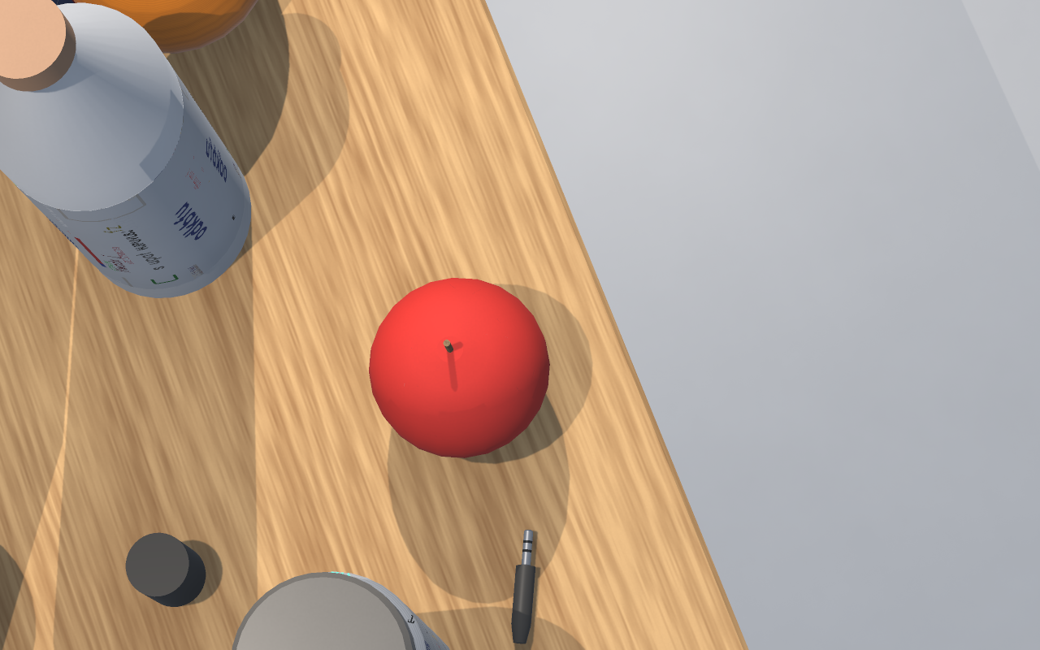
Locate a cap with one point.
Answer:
(165, 569)

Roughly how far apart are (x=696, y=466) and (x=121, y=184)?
100.7 centimetres

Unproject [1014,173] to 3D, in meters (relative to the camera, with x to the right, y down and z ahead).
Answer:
(0.357, -0.110, 1.890)

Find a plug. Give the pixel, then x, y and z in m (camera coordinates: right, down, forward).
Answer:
(523, 593), at (0.001, 0.102, 0.993)

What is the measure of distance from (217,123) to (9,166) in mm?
170

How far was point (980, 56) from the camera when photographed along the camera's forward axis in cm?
191.3

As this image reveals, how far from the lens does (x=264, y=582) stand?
1010 millimetres

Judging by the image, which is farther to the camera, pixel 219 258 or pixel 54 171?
pixel 219 258

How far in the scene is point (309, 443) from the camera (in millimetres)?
1022

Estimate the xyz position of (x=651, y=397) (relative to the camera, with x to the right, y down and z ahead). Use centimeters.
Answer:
(9.4, 5.2, 187.6)

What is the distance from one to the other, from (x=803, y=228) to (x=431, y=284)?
0.945m

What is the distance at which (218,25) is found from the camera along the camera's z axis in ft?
3.348

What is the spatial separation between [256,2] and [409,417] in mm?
188

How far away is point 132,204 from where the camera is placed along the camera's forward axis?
0.923 metres

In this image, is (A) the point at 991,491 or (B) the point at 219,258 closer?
(B) the point at 219,258

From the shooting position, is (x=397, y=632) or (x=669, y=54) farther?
(x=669, y=54)

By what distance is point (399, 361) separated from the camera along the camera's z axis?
3.169 ft

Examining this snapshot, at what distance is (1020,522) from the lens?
183.2 centimetres

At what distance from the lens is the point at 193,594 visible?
1005 mm
